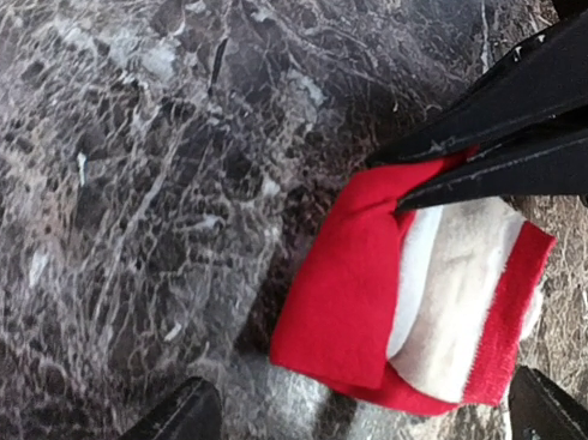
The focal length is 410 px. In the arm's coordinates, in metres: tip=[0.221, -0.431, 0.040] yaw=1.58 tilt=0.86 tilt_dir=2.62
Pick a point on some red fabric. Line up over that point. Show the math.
Red fabric: at (335, 324)
Going straight down, the gripper lands at: (336, 389)
Offset right in the image ≈ -0.005 m
Offset up in the image ≈ 0.020 m
Image right, in the arm's axes = (cos(yaw), sin(yaw)) = (cos(1.58), sin(1.58)) = (-0.009, 1.000)
Image up, in the arm's axes = (-sin(yaw), cos(yaw)) = (-1.000, -0.009)
Move = offset right × image right + offset up × image up = -0.005 × (-0.009, 1.000) + 0.020 × (-1.000, -0.009) = (-0.020, -0.005) m
New position = tip + move = (0.221, -0.431) + (-0.020, -0.005) = (0.201, -0.436) m
Length of the move = √((-0.020)² + (-0.005)²) = 0.021 m
Lined up before the move (within 0.02 m)? 0.021 ≥ 0.02, so no
